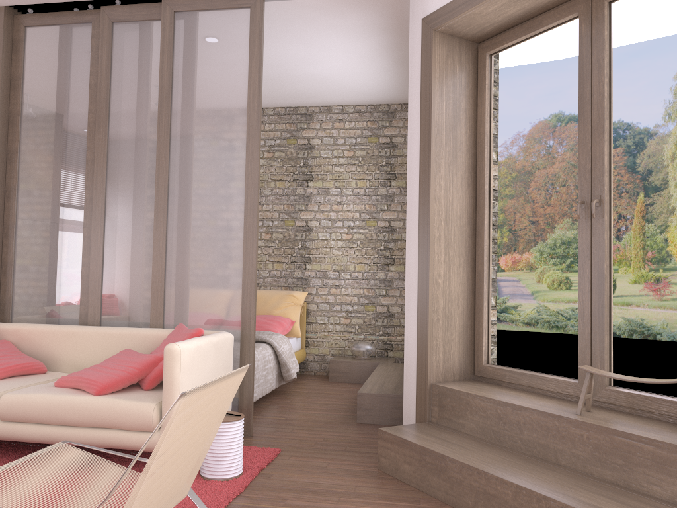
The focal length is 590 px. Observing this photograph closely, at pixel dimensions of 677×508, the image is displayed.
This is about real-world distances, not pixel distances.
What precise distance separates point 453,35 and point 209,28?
1.80 meters

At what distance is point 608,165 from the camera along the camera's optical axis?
3114mm

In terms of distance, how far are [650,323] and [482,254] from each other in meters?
1.19

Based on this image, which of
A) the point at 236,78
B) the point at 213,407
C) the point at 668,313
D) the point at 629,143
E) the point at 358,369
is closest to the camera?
the point at 213,407

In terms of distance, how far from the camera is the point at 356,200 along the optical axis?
6.99 metres

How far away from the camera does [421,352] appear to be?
12.4 feet

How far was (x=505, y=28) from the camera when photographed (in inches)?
149

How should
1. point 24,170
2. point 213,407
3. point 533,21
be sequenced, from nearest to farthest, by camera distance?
1. point 213,407
2. point 533,21
3. point 24,170

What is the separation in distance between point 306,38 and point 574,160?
281 centimetres

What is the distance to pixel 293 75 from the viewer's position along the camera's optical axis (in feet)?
20.0

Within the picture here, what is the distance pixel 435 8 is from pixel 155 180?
2326 mm

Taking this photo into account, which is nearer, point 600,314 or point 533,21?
point 600,314

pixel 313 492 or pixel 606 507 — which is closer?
pixel 606 507

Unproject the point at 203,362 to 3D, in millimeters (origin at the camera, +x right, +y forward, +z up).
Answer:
(-808, 3504, -650)

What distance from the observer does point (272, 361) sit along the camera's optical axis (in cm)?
546

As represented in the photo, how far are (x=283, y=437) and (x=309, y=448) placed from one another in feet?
1.04

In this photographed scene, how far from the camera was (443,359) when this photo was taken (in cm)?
378

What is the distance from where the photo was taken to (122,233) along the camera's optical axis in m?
4.47

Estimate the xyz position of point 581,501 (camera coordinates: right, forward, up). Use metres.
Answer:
(0.99, 2.38, -1.01)

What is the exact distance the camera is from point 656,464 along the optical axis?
245 cm

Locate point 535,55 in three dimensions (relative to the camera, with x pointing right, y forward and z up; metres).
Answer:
(1.20, 3.58, 1.21)

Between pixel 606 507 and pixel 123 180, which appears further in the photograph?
pixel 123 180

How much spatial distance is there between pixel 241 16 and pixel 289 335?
11.7 feet
